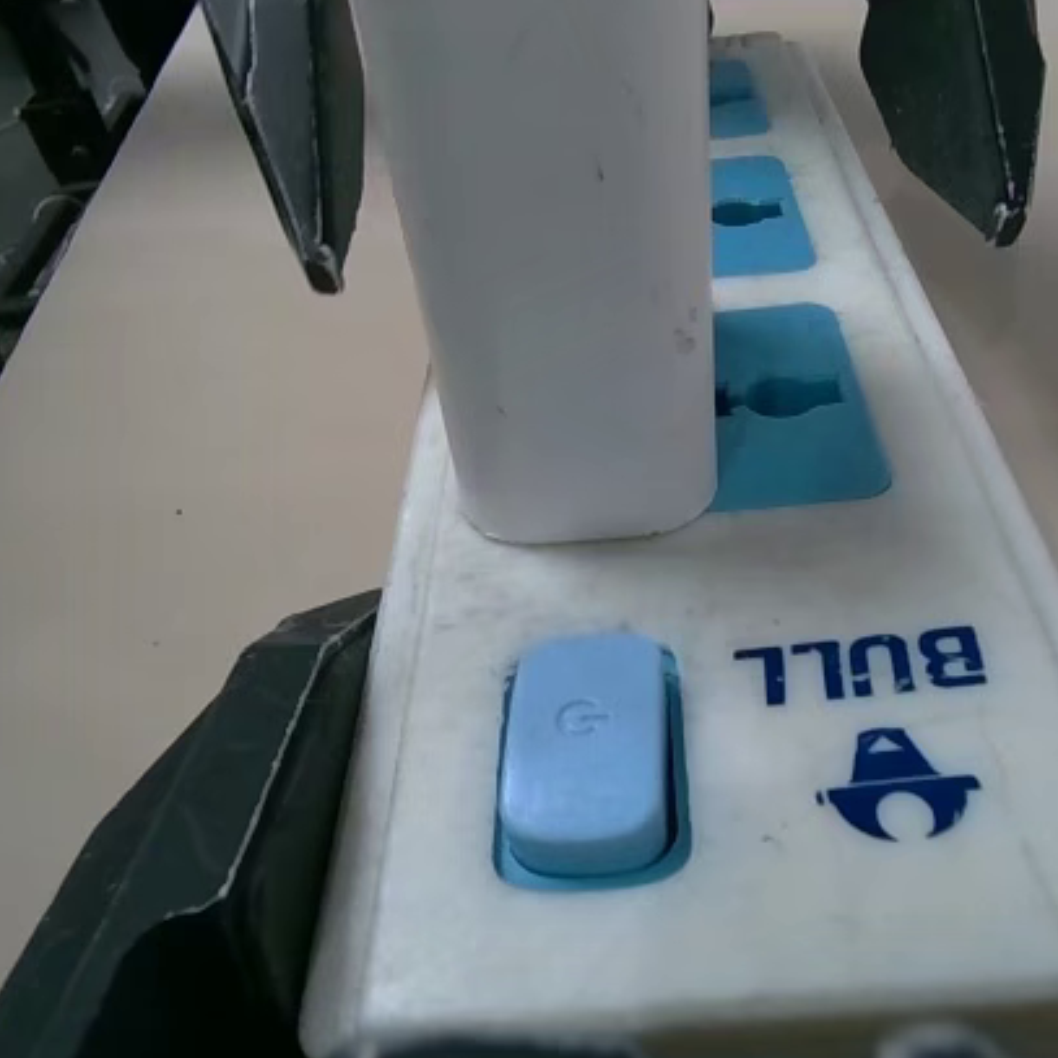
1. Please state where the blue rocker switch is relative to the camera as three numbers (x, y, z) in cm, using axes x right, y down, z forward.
(-0.3, 1.3, 6.8)
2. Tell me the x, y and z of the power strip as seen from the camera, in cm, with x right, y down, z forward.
(1.9, 1.9, 6.5)
